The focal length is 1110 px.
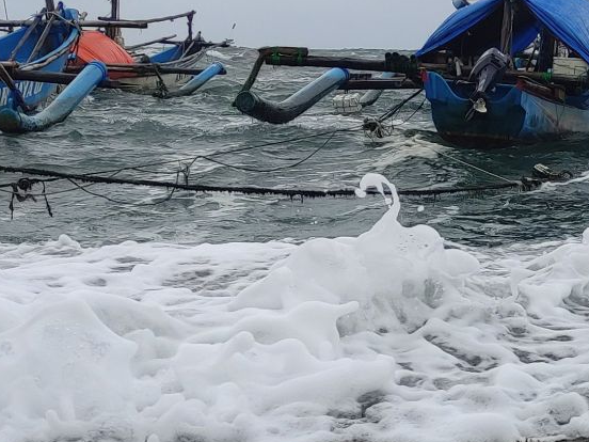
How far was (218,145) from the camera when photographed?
21428 mm

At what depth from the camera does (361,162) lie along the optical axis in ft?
60.5

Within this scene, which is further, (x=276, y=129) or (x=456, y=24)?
(x=276, y=129)

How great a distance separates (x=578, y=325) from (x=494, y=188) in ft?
23.2

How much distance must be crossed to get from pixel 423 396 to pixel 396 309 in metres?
1.55

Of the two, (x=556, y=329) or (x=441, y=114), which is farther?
(x=441, y=114)

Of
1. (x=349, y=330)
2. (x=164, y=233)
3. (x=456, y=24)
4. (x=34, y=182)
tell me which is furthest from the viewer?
(x=456, y=24)

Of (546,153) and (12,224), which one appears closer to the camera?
(12,224)

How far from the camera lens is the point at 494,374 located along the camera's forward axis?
6.00 metres

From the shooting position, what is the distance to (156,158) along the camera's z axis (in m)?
19.5

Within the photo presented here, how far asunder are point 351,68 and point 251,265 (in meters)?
8.83

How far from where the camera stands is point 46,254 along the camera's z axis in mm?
10469

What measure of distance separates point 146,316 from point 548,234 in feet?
20.3

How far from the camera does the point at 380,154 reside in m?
19.0

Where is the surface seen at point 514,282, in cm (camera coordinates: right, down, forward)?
(169, 47, 840)

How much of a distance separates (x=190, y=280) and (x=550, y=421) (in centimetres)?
427

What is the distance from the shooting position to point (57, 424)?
17.1ft

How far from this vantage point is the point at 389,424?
209 inches

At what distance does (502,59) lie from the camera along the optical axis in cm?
1639

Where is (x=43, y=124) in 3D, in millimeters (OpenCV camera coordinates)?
(-3910, -1501, 17865)

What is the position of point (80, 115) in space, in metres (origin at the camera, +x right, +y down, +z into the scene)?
(-5.07, -2.49, 27.18)

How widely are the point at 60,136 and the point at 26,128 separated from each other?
525 centimetres

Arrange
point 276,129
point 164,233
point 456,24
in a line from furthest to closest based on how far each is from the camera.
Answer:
point 276,129
point 456,24
point 164,233
